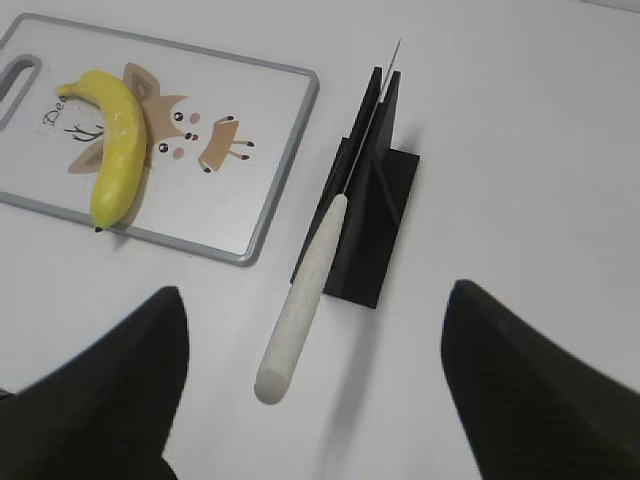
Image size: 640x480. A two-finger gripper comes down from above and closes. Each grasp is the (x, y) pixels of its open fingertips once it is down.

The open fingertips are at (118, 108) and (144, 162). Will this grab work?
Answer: No

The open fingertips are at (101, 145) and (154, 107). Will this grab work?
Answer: Yes

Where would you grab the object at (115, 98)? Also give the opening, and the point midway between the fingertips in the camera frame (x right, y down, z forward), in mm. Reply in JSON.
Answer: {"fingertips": [[101, 149], [160, 125]], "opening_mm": 60, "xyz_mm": [-187, -83, 484]}

